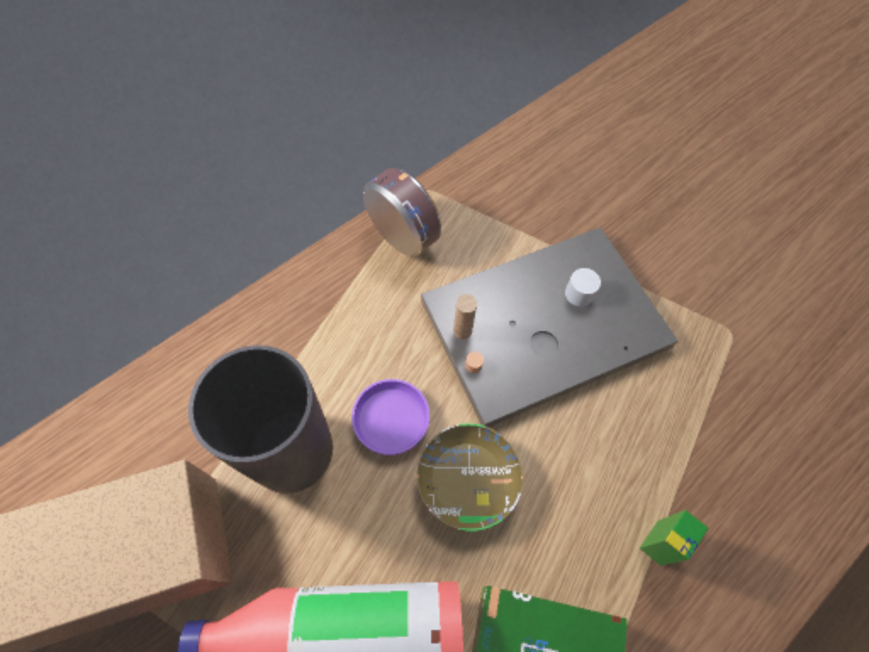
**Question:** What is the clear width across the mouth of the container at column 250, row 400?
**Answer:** About 3 in

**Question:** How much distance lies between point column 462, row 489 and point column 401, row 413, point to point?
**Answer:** About 3 in

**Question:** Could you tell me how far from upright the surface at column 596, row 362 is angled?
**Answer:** About 90°

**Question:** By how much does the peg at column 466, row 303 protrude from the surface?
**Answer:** About 2 in

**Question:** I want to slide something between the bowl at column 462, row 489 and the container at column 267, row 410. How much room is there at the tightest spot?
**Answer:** About 3 in

